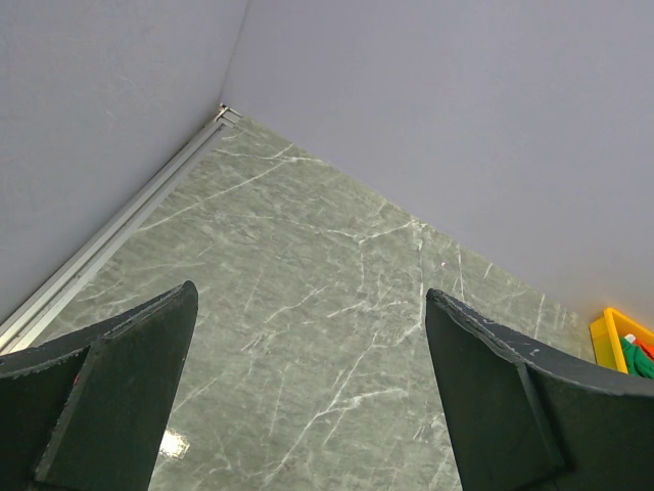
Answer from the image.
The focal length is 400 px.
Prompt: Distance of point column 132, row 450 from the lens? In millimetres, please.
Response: 102mm

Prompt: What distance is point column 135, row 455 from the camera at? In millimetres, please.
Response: 103mm

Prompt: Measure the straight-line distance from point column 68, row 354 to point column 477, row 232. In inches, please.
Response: 34.0in

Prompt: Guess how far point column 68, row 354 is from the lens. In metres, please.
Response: 0.080m

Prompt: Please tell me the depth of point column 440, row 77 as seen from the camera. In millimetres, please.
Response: 668mm

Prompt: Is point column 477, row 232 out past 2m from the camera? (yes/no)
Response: No

